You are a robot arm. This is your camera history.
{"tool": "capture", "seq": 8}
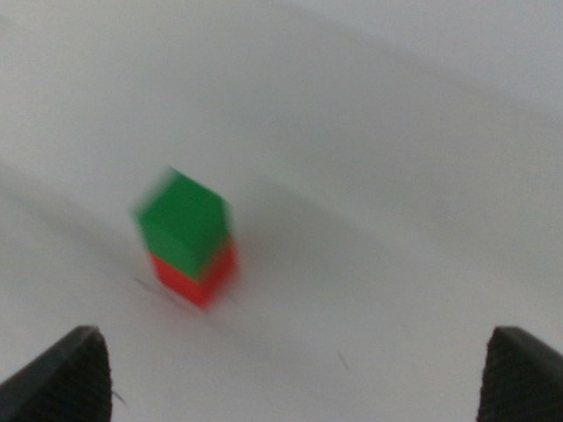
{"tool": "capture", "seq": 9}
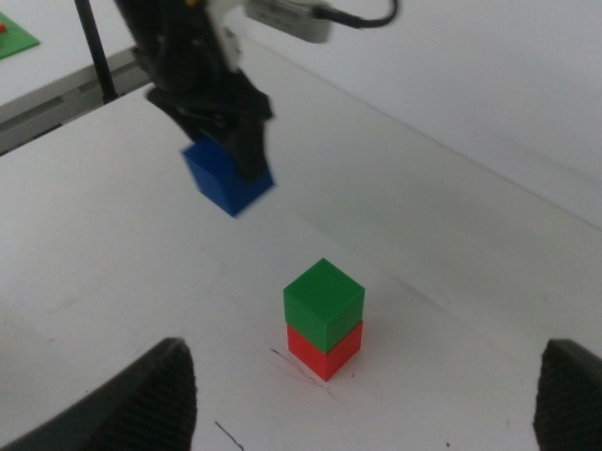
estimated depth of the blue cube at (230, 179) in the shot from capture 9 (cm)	42.6
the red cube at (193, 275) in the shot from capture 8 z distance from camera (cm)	47.3
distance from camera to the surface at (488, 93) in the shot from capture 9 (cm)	67.4
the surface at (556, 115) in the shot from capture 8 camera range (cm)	64.7
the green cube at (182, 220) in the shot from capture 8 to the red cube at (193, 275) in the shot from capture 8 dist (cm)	5.0
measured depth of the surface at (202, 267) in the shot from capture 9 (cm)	62.8
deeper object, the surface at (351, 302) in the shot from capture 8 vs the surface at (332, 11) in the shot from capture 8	surface at (332, 11) in the shot from capture 8
